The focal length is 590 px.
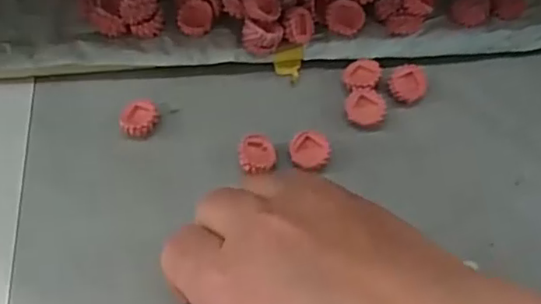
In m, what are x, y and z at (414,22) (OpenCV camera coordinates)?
(0.076, -0.069, 0.318)

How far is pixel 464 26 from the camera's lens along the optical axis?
0.329 metres

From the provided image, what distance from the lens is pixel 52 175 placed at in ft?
0.962

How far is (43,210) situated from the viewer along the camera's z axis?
28.4cm

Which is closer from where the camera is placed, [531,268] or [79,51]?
[531,268]

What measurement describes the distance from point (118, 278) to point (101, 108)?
9.3cm

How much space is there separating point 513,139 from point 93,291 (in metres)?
0.223

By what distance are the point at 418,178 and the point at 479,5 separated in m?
0.102

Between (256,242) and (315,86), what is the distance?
5.82 inches

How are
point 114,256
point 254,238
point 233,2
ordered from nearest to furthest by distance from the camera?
point 254,238, point 114,256, point 233,2

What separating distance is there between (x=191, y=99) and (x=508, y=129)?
16.7 cm

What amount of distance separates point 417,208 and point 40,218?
0.184 m

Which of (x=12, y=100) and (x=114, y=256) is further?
(x=12, y=100)

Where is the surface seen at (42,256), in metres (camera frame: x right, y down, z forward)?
(-0.108, 0.049, 0.273)

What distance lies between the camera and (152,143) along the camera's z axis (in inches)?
11.88

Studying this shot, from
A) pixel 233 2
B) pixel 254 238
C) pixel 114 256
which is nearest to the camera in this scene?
pixel 254 238

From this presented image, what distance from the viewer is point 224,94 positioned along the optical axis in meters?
0.321

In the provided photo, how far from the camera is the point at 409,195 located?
301 millimetres

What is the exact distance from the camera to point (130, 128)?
298 mm

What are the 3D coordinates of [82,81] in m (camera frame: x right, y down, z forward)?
(-0.104, -0.039, 0.319)

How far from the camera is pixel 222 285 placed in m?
0.189

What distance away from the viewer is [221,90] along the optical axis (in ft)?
1.057

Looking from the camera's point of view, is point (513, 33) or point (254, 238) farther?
point (513, 33)
